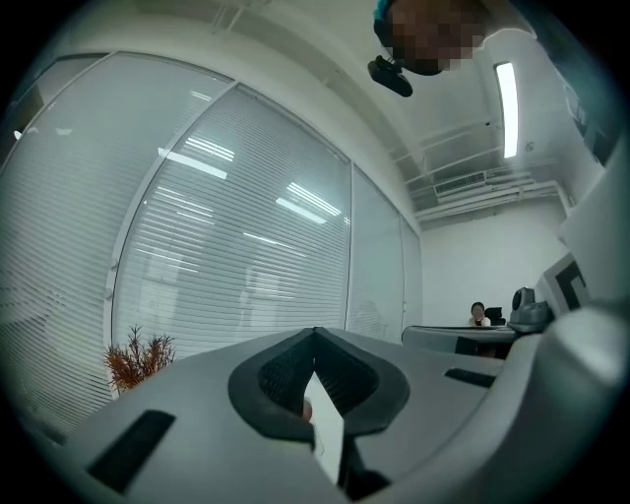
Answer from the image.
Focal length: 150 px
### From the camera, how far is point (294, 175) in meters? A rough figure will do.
0.8

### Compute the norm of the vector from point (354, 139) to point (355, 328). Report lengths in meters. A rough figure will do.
1.8

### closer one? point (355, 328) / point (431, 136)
point (355, 328)

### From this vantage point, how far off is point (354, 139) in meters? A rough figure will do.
1.3

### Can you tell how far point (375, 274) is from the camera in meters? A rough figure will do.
1.1

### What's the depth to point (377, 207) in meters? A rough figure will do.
1.3

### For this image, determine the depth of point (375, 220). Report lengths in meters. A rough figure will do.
1.2

